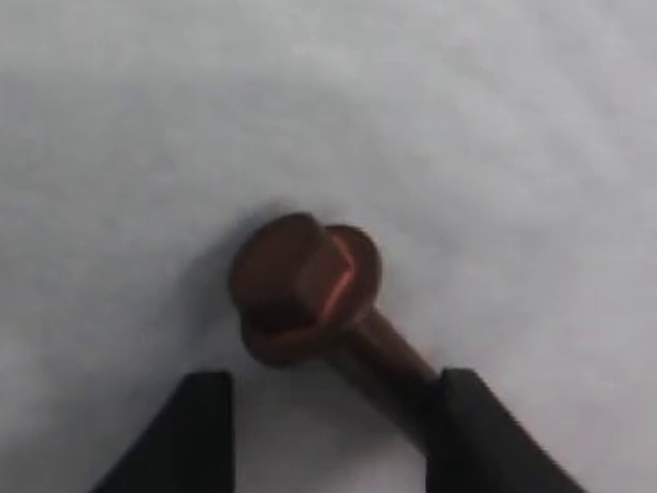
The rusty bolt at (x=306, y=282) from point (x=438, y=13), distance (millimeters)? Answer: 39 millimeters
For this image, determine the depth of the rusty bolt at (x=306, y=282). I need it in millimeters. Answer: The camera is 105 millimeters from the rusty bolt at (x=306, y=282).
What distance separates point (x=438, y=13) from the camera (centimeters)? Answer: Approximately 11.2 centimeters.
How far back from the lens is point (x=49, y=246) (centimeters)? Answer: 11.0 centimeters or so.
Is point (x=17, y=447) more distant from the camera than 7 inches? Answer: No.
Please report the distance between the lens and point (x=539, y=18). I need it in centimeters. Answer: Approximately 11.7 centimeters.
